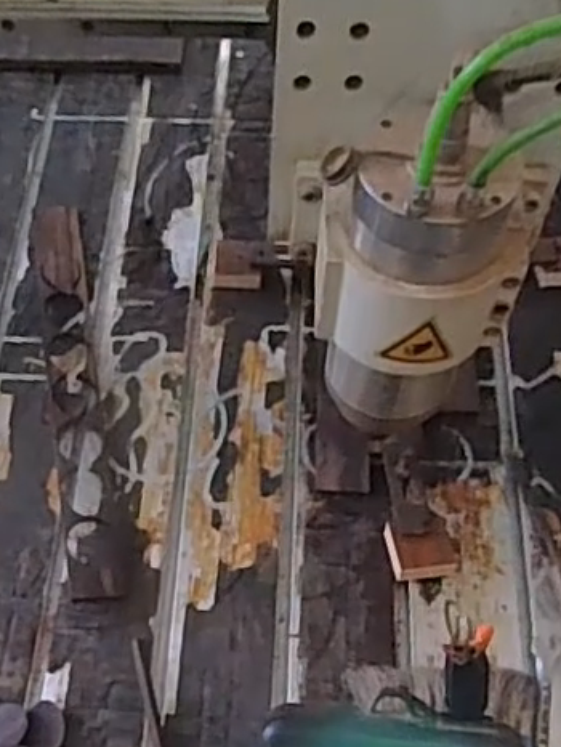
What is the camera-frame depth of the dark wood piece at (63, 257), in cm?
100.0
